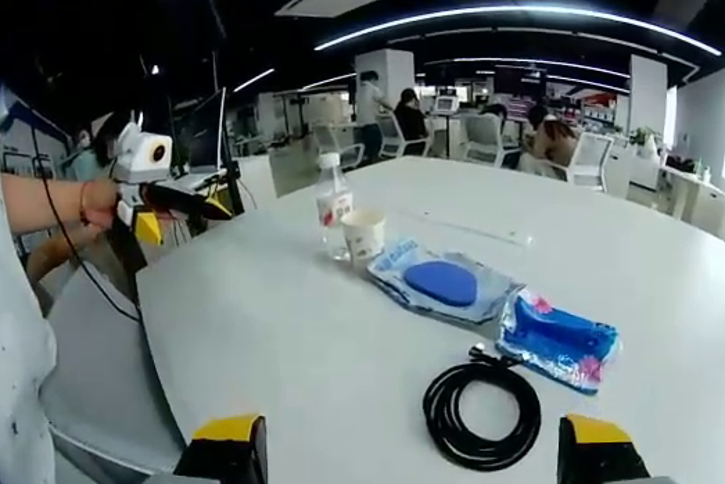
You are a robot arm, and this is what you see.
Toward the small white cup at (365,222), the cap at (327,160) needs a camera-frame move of 56 mm to the right, 94 mm down and 39 mm forward.
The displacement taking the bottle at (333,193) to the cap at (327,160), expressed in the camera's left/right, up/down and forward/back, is 7 mm to the left, 49 mm up and 21 mm back.
